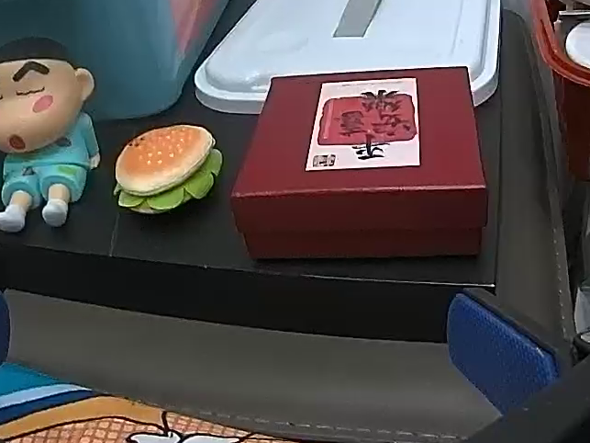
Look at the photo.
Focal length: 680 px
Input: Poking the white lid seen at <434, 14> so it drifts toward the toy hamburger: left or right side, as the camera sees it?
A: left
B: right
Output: B
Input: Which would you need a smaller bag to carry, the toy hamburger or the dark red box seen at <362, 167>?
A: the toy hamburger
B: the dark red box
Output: A
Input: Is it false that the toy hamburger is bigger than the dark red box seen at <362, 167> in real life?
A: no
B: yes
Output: B
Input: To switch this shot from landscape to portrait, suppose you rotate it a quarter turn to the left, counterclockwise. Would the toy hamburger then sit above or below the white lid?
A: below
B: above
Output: A
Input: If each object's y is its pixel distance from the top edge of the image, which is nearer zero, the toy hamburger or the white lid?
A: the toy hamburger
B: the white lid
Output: B
